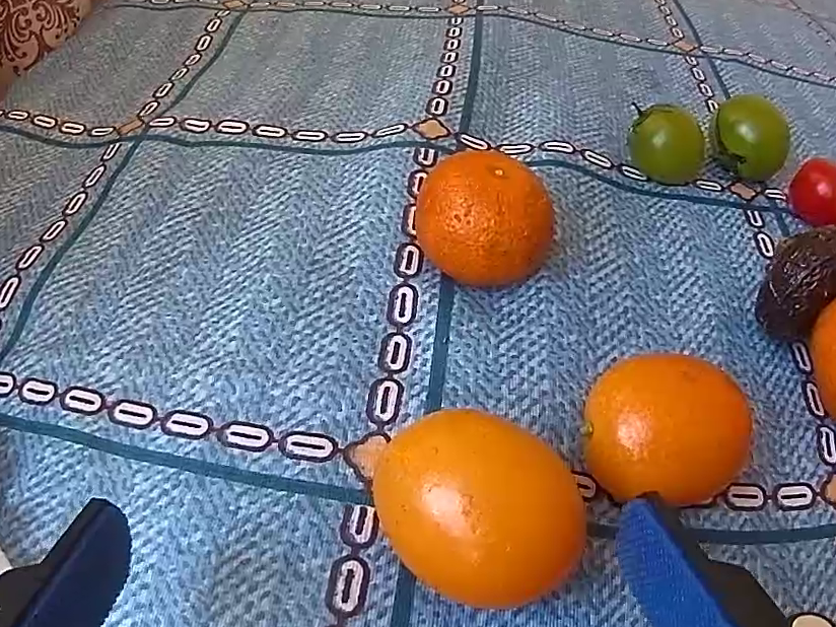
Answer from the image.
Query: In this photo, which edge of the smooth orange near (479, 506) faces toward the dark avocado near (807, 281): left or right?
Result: Right
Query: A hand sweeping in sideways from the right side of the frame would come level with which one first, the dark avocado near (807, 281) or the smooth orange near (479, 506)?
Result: The dark avocado
